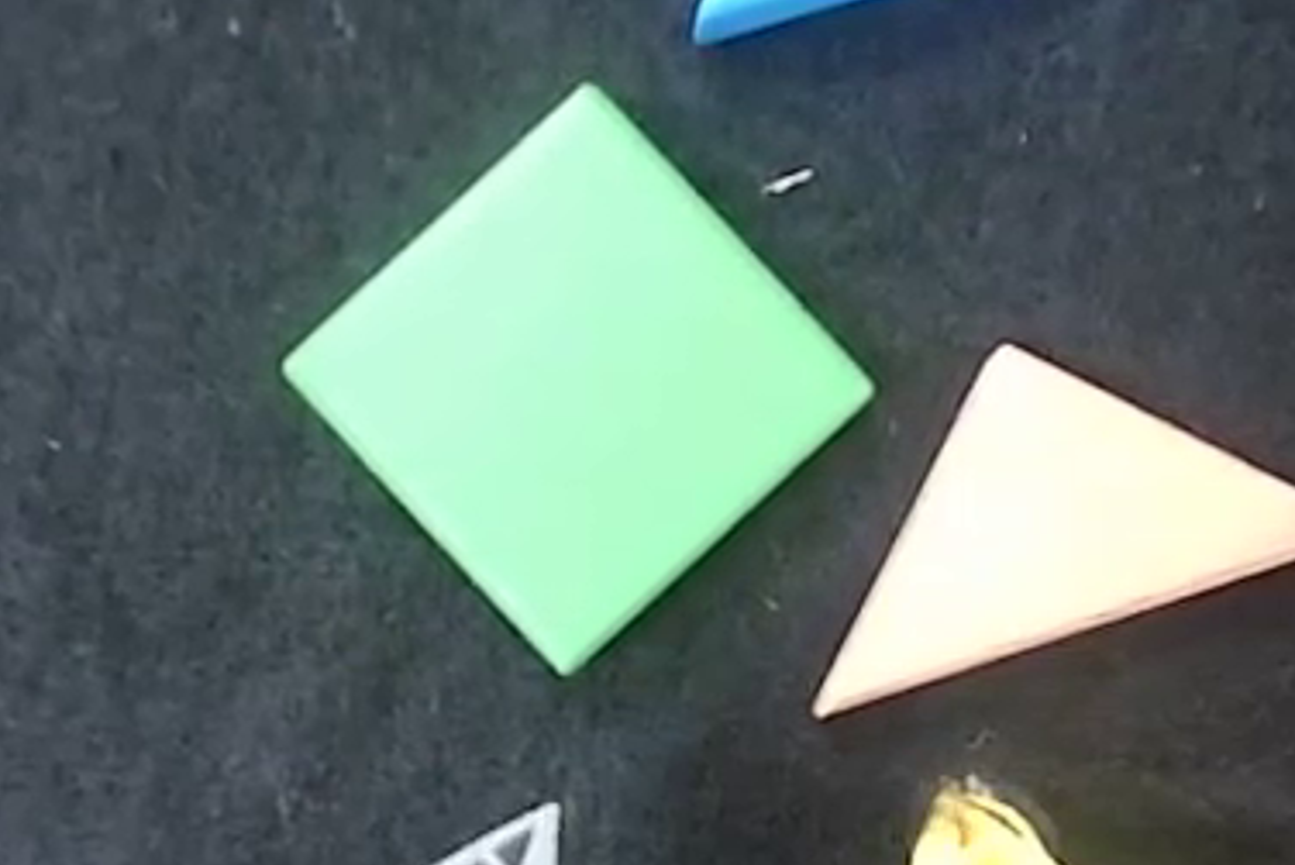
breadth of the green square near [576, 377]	35 mm
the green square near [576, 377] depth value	128 mm
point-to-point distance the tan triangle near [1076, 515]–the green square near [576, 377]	43 mm
